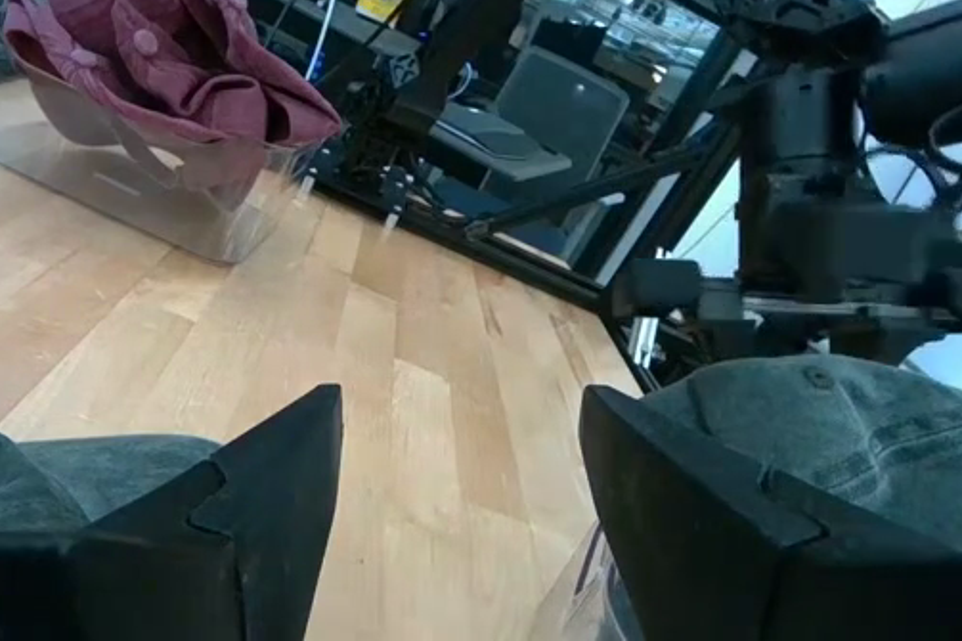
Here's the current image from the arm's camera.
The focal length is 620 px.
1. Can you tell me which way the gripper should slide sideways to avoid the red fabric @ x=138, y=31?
Right
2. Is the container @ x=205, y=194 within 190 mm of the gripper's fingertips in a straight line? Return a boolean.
False
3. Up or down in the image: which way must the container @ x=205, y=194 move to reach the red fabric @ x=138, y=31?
Up
